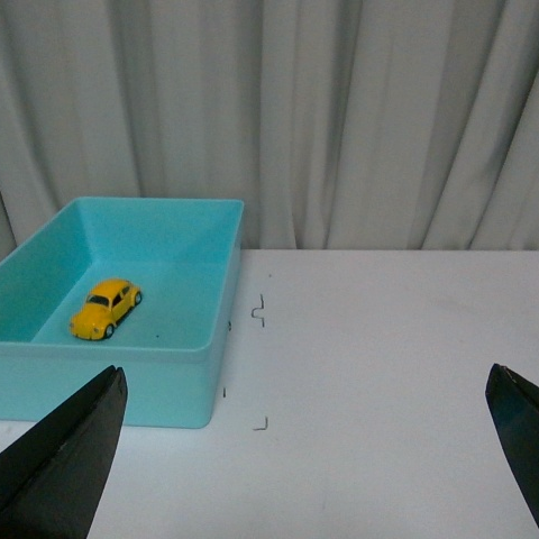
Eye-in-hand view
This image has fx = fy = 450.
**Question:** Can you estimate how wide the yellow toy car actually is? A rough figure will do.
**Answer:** ~46mm

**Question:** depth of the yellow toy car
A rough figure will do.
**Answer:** ~510mm

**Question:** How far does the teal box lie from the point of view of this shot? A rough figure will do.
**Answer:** ~643mm

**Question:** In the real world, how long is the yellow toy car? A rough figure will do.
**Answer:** ~84mm

